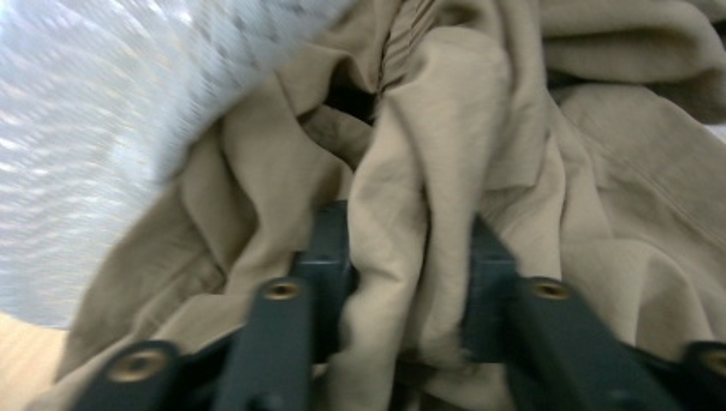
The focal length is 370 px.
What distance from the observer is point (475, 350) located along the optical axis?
7.4 centimetres

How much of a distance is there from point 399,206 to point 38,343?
0.19 metres

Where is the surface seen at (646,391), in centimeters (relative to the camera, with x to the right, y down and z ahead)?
(3.6, 2.4, 4.7)

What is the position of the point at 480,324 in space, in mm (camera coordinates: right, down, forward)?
(24, 24, 73)

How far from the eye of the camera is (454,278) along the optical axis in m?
0.07

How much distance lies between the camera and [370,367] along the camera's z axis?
0.240 ft

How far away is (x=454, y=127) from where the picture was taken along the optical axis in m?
0.07

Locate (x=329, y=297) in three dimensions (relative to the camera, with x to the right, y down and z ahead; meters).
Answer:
(-0.006, 0.019, 0.075)

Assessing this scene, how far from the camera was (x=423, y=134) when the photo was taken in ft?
0.24

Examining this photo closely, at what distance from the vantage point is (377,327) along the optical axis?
71 millimetres

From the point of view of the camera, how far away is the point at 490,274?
7.3 centimetres

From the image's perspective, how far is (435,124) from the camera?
74mm

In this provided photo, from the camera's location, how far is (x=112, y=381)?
51 millimetres
